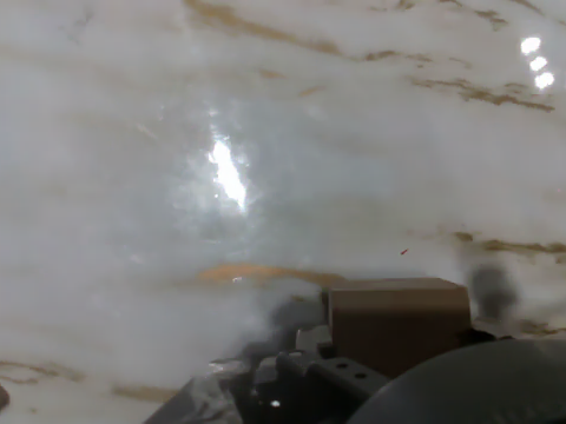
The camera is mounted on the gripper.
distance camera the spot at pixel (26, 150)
297 millimeters
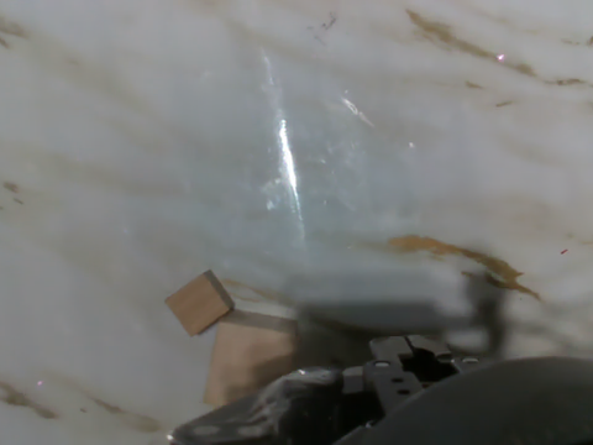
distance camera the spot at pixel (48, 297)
383 millimeters
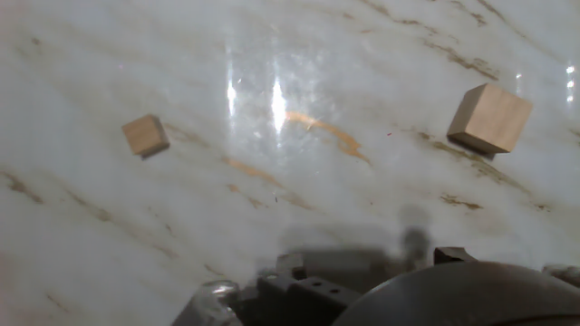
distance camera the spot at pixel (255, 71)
427 millimeters
